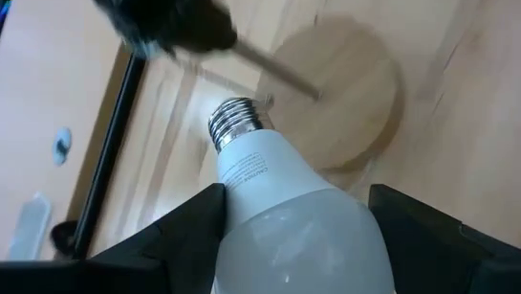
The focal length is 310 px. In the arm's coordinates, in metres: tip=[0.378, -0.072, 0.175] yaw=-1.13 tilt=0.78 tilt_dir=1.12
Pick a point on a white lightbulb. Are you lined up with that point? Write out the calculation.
White lightbulb: pixel (292, 241)
Where the gripper would land if lowered vertically: (299, 197)
Error right in the picture ≈ 0.008 m, ignoring height (the point only appears left of the landing spot because of the viewpoint)
Error up in the picture ≈ -0.014 m
Picture right, in the arm's axes = (cos(yaw), sin(yaw)) = (cos(-1.13), sin(-1.13)) = (0.427, -0.904)
Picture up, in the arm's axes = (-sin(yaw), cos(yaw)) = (0.904, 0.427)
Move = error right × picture right + error up × picture up = 0.008 × (0.427, -0.904) + (-0.014) × (0.904, 0.427) = (-0.009, -0.013) m
New position = tip + move = (0.378, -0.072) + (-0.009, -0.013) = (0.369, -0.085) m
Length of the move = √((-0.009)² + (-0.013)²) = 0.016 m
Lined up (within 0.02 m)? 0.016 < 0.02, so yes
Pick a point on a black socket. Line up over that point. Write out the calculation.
Black socket: pixel (158, 11)
Where the gripper would land if lowered vertically: (299, 197)
Error right in the picture ≈ -0.049 m
Error up in the picture ≈ 0.076 m
Picture right, in the arm's axes = (cos(yaw), sin(yaw)) = (cos(-1.13), sin(-1.13)) = (0.427, -0.904)
Picture up, in the arm's axes = (-sin(yaw), cos(yaw)) = (0.904, 0.427)
Move = error right × picture right + error up × picture up = -0.049 × (0.427, -0.904) + 0.076 × (0.904, 0.427) = (0.048, 0.077) m
New position = tip + move = (0.378, -0.072) + (0.048, 0.077) = (0.426, 0.005) m
Length of the move = √(0.048² + 0.077²) = 0.091 m
Lined up already (within 0.02 m)? 0.091 ≥ 0.02, so no
